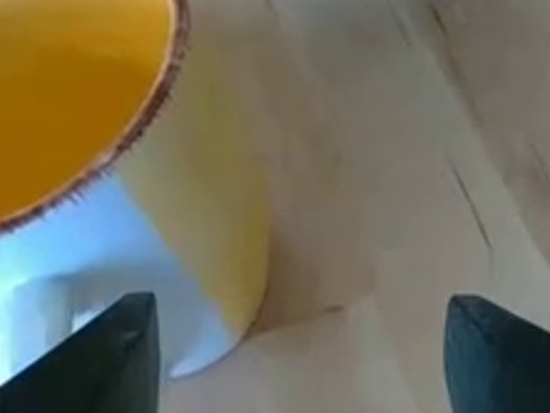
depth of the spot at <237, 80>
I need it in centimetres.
about 29.4 cm

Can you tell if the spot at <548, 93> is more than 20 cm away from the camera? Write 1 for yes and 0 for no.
1

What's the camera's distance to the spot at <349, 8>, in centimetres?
about 29.8 cm

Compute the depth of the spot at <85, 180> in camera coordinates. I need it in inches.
about 5.7 in

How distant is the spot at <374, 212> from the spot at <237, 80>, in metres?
about 0.081 m

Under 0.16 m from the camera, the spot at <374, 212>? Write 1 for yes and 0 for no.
0

